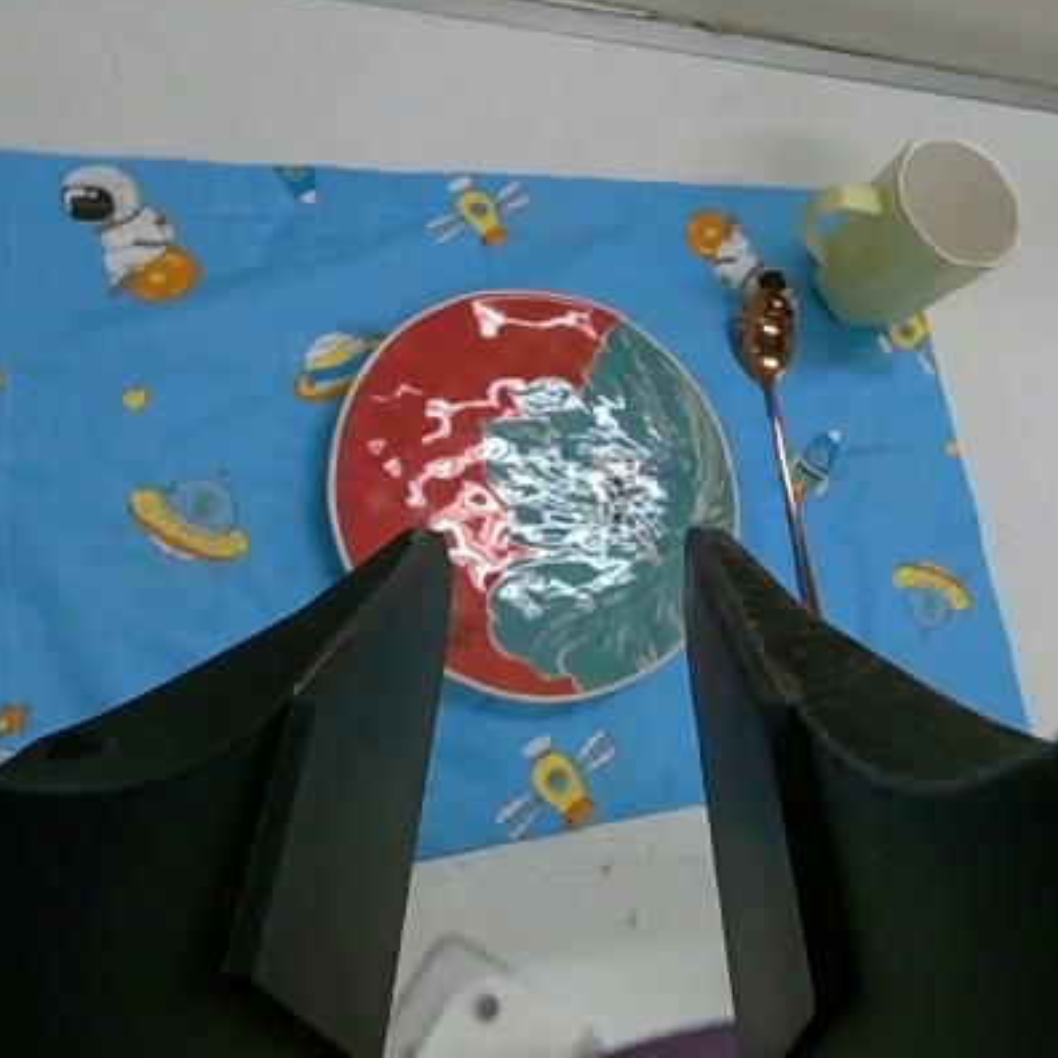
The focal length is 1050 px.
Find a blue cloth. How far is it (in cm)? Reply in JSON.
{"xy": [121, 383], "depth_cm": 49.7}
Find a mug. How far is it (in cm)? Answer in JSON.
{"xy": [933, 223], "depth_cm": 61.2}
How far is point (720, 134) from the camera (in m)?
0.678
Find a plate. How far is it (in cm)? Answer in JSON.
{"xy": [519, 423], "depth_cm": 55.0}
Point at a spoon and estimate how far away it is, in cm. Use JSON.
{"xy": [768, 311], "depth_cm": 63.0}
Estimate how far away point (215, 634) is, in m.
0.475
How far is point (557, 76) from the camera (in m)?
0.649
